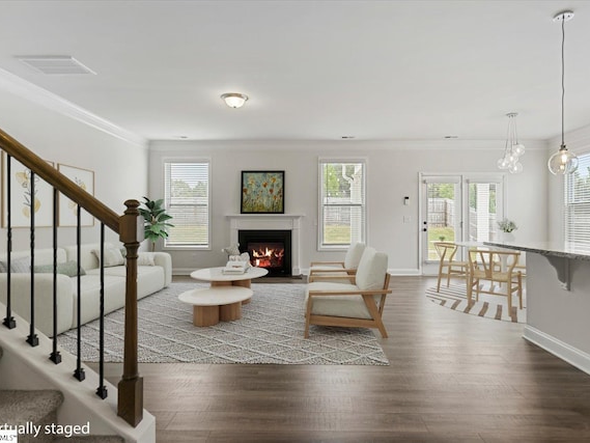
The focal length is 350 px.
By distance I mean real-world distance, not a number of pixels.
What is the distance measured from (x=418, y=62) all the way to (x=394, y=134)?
3.23 meters

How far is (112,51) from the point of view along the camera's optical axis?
3527 millimetres

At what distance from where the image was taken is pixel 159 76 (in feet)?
13.5

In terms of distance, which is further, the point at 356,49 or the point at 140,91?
the point at 140,91

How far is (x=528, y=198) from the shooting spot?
7.18m

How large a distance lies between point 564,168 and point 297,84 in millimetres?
2994

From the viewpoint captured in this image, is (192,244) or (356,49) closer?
(356,49)

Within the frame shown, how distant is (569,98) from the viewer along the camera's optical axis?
456 cm

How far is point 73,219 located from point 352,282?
422cm

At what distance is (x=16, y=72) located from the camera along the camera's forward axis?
406cm

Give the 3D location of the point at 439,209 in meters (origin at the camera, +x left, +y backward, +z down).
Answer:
(-3.10, -7.32, -0.27)

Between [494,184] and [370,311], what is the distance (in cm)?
537

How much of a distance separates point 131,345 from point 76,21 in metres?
2.85

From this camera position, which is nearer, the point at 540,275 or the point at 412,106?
the point at 540,275

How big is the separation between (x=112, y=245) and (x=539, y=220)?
8.32 meters

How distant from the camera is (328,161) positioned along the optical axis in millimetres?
7469

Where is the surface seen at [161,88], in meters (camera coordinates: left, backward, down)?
(1.71, -4.52, -1.70)

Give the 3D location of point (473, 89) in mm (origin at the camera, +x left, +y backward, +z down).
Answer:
(-2287, -4355, -1687)

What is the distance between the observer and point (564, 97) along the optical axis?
14.9ft

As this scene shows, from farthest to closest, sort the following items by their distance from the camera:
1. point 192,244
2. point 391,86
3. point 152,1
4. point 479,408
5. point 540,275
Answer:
1. point 192,244
2. point 391,86
3. point 540,275
4. point 152,1
5. point 479,408

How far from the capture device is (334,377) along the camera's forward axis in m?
2.69

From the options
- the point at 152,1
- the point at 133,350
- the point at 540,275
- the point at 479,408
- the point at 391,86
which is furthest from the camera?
the point at 391,86

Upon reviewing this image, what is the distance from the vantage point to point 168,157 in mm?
7670
